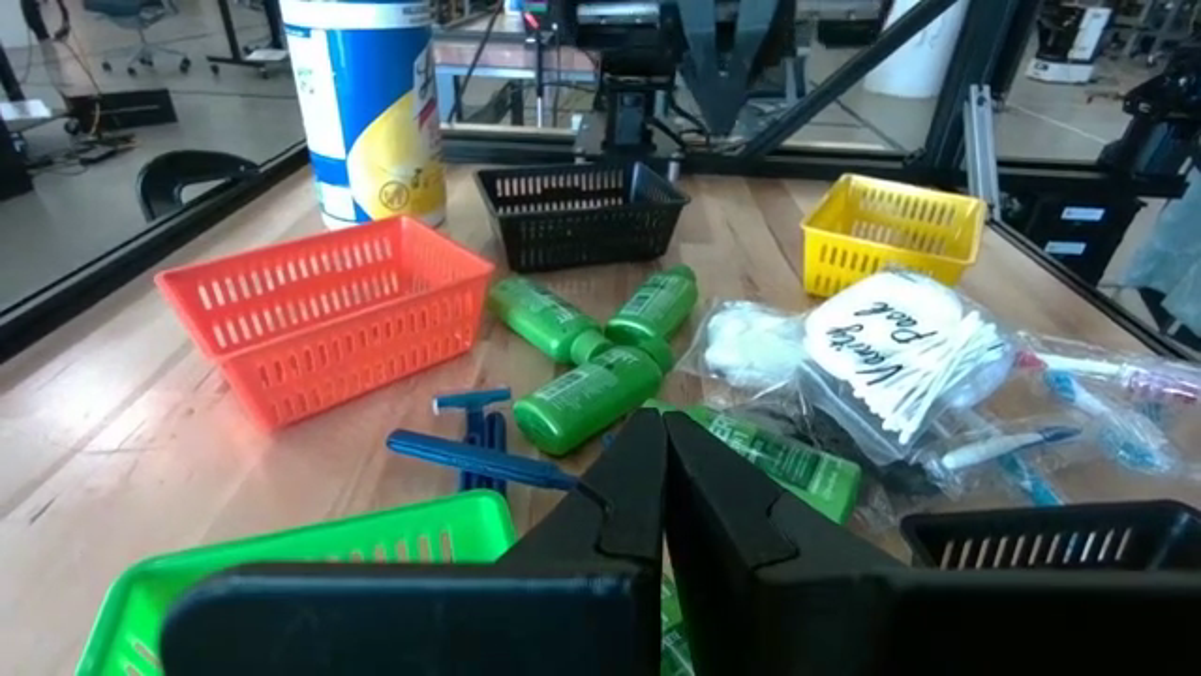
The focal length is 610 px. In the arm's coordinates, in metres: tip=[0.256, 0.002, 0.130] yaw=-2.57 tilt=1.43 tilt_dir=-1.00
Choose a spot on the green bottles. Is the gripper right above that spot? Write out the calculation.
Green bottles: at (582, 399)
Where the gripper would land: below the image
Gap right in the image ≈ -0.018 m
Gap up in the image ≈ 0.173 m
Image right, in the arm's axes = (cos(yaw), sin(yaw)) = (cos(-2.57), sin(-2.57)) = (-0.841, -0.541)
Image up, in the arm's axes = (-sin(yaw), cos(yaw)) = (0.541, -0.841)
Move = gap right * image right + gap up * image up = -0.018 * (-0.841, -0.541) + 0.173 * (0.541, -0.841) = (0.109, -0.136) m
Target = tip + move = (0.256, 0.002) + (0.109, -0.136) = (0.365, -0.134) m
Distance to move = sqrt(0.109^2 + (-0.136)^2) = 0.174 m
Lined up (within 0.02 m)? 0.174 >= 0.02, so no
